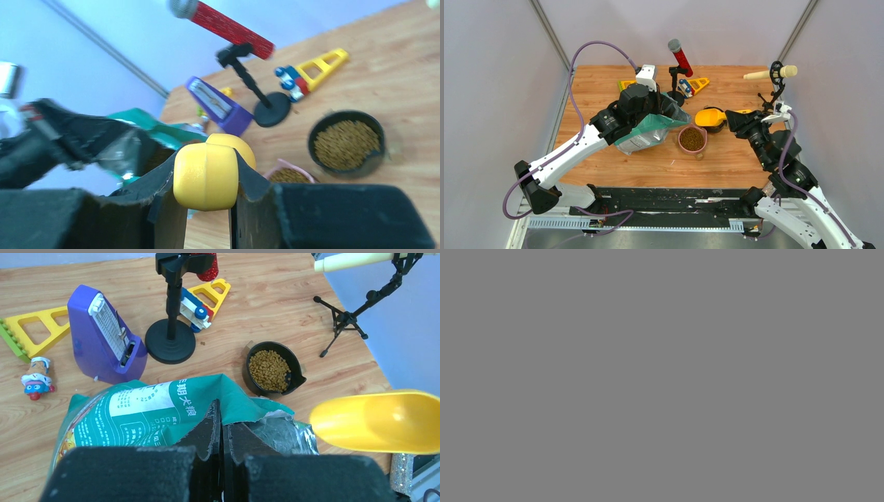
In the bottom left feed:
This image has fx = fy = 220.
closest to cam between the surface at (x=315, y=342) and the purple metronome at (x=104, y=336)?
purple metronome at (x=104, y=336)

delta depth the surface at (x=370, y=367) vs the surface at (x=39, y=339) in mm?
192

When you look at this picture and think about how far things are from the camera, which would you say is nearer, the surface at (x=201, y=352) or the surface at (x=243, y=272)?
surface at (x=201, y=352)

